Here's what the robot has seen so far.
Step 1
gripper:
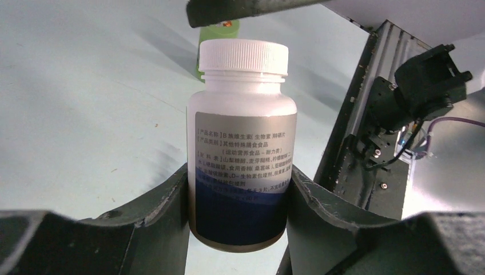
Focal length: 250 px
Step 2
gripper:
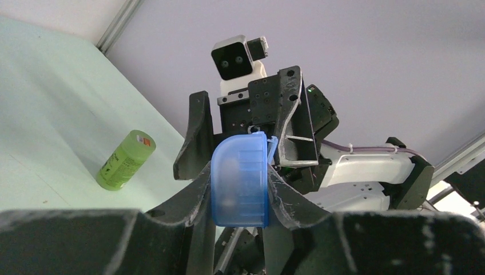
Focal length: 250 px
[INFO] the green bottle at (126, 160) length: 4.6 inches
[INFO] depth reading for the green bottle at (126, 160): 15.6 inches
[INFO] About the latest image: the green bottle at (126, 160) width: 1.9 inches
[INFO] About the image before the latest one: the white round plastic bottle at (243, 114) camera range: 3.8 inches
